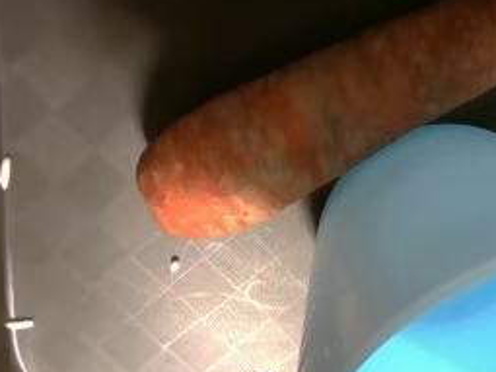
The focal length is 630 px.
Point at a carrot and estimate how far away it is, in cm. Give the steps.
Position in the image: (294, 125)
Edge pixels: (395, 20), (446, 111)
Span in the image = sqrt((446 - 395)**2 + (111 - 20)**2) = 104 px
True span ~ 2.1 cm
Distance = focal length * true span / span in the image = 630 * 2.1 / 104 = 12.7 cm
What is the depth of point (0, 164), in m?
0.142
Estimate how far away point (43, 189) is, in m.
0.145
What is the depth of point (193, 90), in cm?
14.2
